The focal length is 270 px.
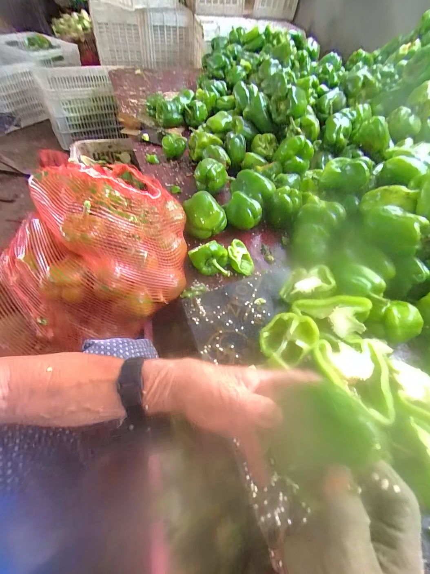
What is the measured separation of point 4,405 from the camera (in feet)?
0.880

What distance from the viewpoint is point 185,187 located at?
0.733 m

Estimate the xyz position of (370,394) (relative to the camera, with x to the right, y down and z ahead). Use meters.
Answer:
(0.200, 0.138, 0.342)

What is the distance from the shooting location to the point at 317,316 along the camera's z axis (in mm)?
422

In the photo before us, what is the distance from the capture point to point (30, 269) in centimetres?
41.3

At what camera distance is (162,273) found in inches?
17.63

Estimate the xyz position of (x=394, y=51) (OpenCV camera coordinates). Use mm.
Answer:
(530, -695, 784)

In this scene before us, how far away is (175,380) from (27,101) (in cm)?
229.9

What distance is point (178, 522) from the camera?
14.44 inches

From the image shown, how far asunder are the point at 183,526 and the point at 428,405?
370 mm

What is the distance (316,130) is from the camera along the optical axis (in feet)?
2.336

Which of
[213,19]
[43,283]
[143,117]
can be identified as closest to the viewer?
[43,283]

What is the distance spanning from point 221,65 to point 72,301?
111.5 cm

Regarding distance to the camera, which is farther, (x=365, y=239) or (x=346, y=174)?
(x=346, y=174)

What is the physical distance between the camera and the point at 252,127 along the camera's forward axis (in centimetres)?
76.8

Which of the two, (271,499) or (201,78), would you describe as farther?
(201,78)

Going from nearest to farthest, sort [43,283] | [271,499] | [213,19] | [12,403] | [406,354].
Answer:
[12,403]
[271,499]
[43,283]
[406,354]
[213,19]

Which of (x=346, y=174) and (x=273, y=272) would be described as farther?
(x=346, y=174)

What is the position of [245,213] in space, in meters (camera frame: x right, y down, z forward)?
(0.068, -0.164, 0.591)

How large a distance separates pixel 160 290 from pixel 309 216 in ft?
1.196

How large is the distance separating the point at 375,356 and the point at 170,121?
93.7cm

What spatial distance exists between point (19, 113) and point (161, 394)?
2.353m

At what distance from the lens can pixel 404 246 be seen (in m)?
0.466
